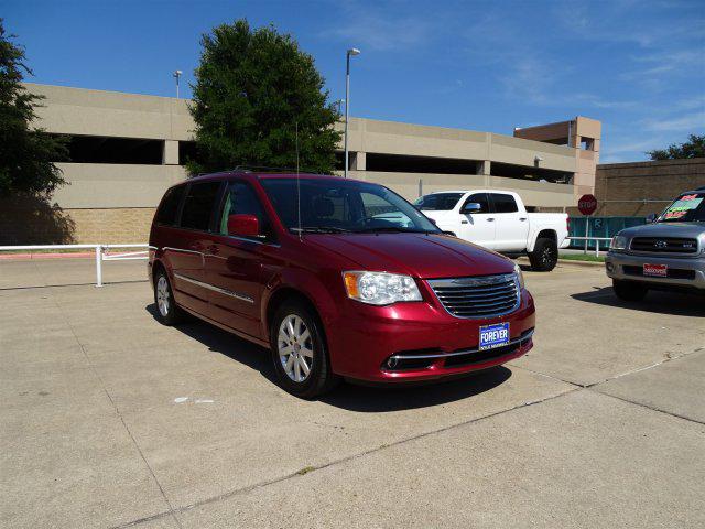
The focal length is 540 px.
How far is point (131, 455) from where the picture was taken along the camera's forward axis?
321 cm

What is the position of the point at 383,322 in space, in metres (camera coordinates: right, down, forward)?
(0.21, 0.38, 3.54)

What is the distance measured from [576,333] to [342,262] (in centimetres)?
396

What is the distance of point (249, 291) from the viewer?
4.59 metres

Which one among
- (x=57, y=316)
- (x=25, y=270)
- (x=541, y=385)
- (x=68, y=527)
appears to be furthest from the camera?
(x=25, y=270)

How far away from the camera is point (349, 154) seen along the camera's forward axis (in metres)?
33.8

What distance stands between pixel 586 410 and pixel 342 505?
2.22 m

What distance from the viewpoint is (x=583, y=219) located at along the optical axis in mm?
32625

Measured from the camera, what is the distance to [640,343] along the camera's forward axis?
6.04 metres

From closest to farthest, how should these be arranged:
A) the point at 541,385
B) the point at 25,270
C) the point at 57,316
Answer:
1. the point at 541,385
2. the point at 57,316
3. the point at 25,270

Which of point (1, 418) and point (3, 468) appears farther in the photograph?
point (1, 418)

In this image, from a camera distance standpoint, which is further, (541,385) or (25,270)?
(25,270)

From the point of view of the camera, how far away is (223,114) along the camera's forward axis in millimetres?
23219

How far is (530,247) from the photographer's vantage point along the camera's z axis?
42.3 feet

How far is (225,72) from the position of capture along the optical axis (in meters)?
24.1

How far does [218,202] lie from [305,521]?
3583 millimetres

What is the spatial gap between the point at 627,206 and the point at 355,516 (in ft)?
172

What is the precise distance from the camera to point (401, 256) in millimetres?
3914

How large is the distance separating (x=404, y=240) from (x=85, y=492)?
9.06 ft

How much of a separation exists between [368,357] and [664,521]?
182 cm

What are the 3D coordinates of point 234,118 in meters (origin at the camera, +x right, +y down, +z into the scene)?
(-5.14, -6.34, 23.31)

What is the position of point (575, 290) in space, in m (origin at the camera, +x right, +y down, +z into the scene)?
(4.16, 0.48, 10.00)
